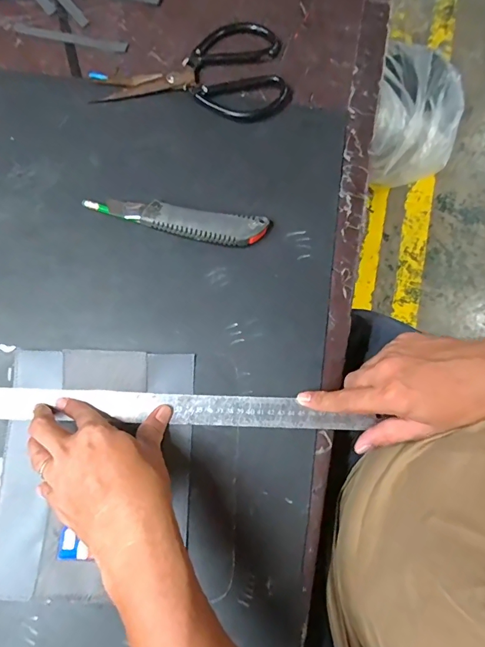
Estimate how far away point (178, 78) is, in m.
0.455
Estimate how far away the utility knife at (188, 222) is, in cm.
41.6
